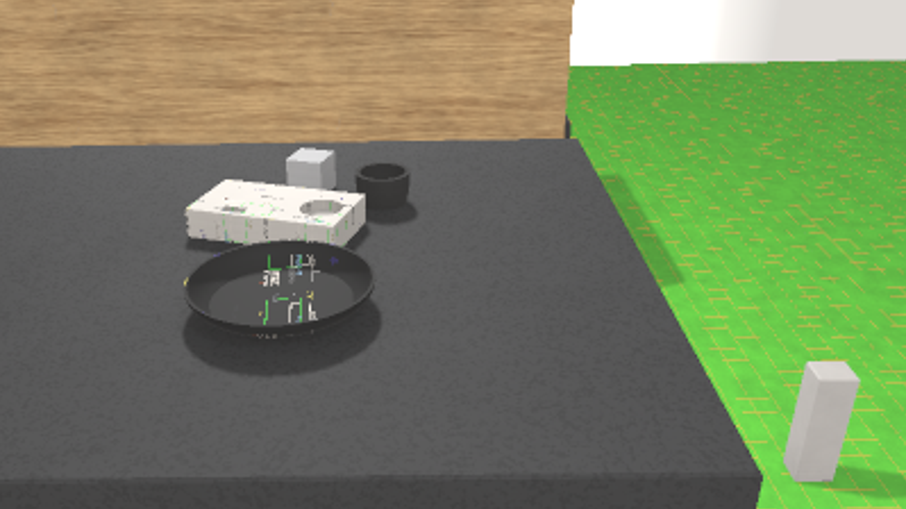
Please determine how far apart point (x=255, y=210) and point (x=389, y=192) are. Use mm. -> 121mm
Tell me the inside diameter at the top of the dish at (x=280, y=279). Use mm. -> 130mm
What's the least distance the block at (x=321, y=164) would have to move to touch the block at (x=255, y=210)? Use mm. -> 39mm
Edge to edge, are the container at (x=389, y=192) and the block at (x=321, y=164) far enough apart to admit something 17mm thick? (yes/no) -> yes
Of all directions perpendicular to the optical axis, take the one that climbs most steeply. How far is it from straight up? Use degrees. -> 25 deg
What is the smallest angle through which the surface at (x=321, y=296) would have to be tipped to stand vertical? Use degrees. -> 90 deg
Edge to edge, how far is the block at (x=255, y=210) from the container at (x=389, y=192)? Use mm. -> 22mm
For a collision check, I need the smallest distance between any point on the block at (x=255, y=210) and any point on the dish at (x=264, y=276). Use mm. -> 23mm
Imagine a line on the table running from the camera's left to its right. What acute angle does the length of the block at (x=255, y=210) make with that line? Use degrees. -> 15 deg
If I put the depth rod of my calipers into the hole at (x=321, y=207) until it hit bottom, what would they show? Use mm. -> 9mm
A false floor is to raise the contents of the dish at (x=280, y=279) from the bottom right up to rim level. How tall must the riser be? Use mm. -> 16mm
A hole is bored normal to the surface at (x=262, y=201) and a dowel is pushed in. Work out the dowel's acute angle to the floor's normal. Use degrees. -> 0 deg
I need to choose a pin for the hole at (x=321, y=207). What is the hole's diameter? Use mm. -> 36mm
